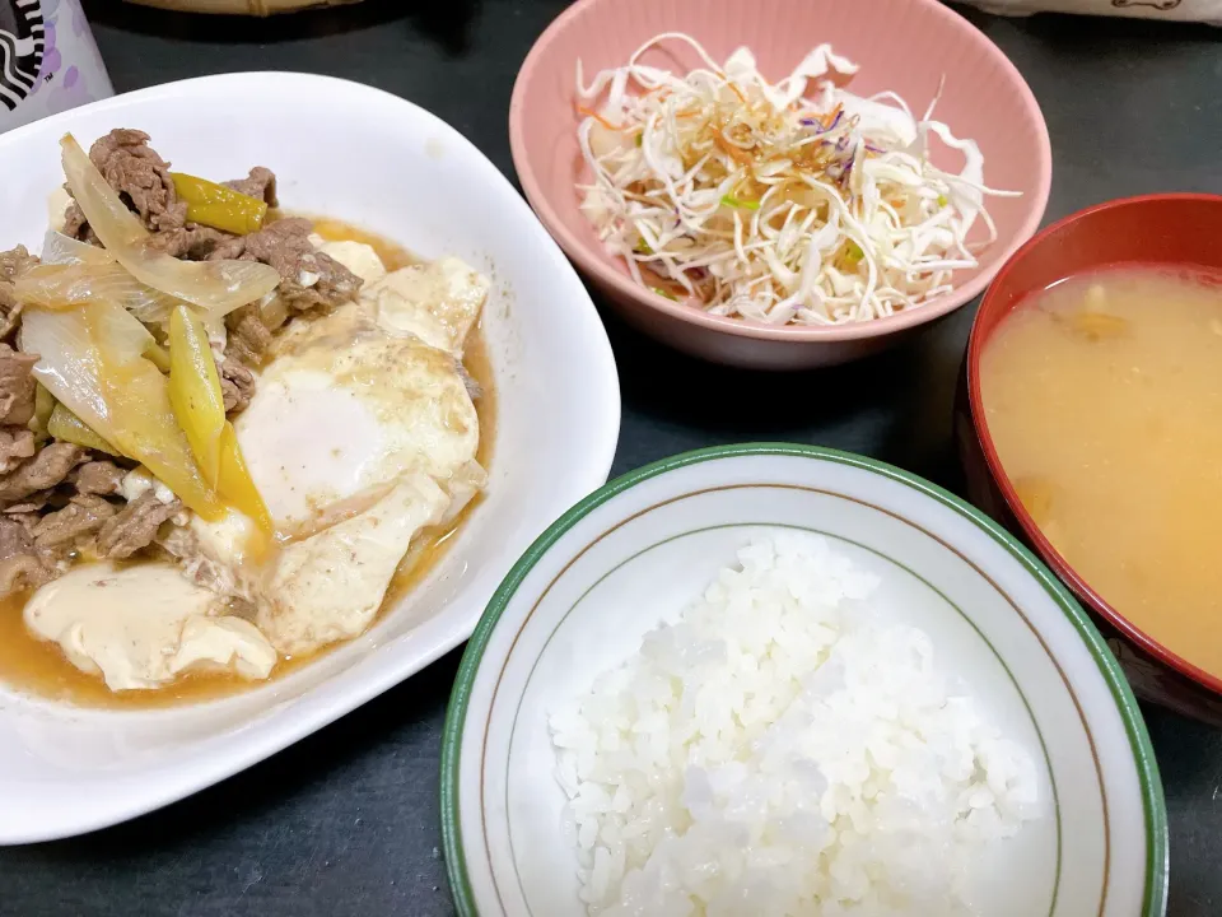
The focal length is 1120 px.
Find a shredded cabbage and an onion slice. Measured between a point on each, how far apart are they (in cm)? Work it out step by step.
Shredded cabbage: at (775, 190), depth: about 28.2 cm
Onion slice: at (117, 392), depth: about 22.8 cm
Offset in the image plane: about 15.2 cm
Depth offset = 28.2 - 22.8 = 5.4 cm
Distance = sqrt(offset in the image plane^2 + depth offset^2) = sqrt(15.2^2 + 5.4^2) = 16.1 cm
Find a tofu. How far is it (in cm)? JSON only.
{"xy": [144, 627], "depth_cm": 22.4}
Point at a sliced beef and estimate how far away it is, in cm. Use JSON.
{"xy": [294, 264], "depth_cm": 25.2}
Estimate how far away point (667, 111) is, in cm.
29.0
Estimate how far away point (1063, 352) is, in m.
0.241
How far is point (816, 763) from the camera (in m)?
0.191
